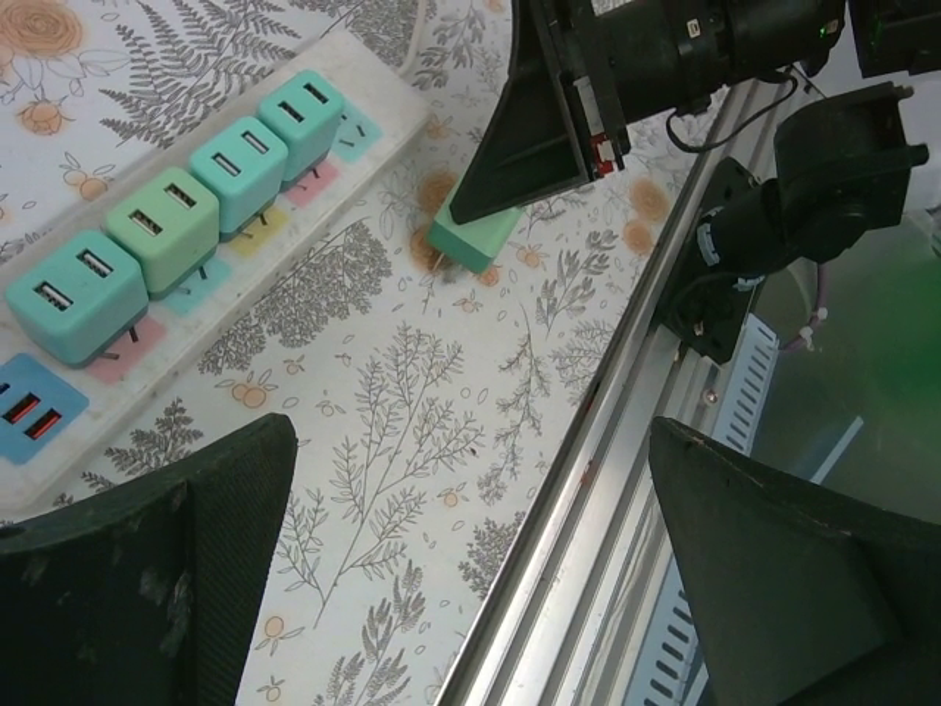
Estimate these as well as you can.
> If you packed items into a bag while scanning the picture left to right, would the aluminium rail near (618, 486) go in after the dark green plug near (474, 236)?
yes
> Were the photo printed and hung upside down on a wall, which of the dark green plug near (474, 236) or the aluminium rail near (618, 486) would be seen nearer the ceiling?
the aluminium rail
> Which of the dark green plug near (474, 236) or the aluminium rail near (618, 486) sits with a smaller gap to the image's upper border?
the dark green plug
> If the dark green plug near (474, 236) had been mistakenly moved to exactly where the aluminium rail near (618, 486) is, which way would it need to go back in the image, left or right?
left
